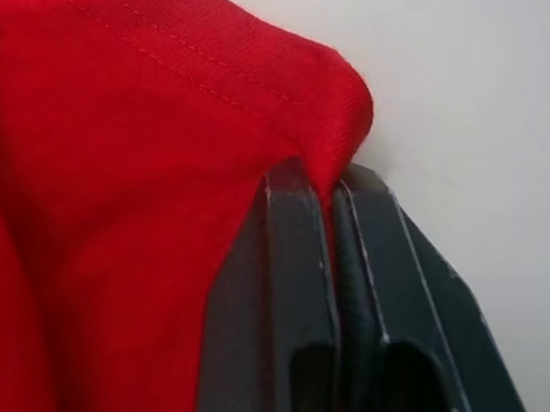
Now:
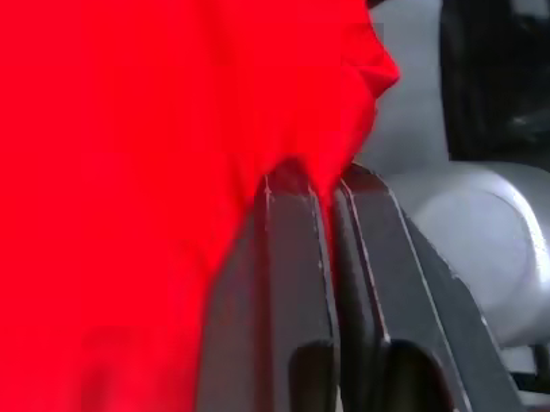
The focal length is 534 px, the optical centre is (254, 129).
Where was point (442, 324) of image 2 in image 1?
on the gripper
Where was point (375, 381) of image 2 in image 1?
on the gripper
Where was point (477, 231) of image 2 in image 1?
out of view
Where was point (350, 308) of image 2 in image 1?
on the gripper
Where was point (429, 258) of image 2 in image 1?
on the gripper
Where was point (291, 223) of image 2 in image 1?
on the gripper
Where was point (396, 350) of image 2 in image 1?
on the gripper
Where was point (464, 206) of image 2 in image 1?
out of view
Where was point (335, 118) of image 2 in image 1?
moved
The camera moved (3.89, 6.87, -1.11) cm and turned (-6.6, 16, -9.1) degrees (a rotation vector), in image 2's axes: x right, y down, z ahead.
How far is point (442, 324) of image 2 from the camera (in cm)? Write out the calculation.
Match in image 1: it moves with the camera, so can't triangulate
Depth: about 6.0 cm
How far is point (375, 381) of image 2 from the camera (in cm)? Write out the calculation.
Match in image 1: it moves with the camera, so can't triangulate
Depth: about 6.1 cm
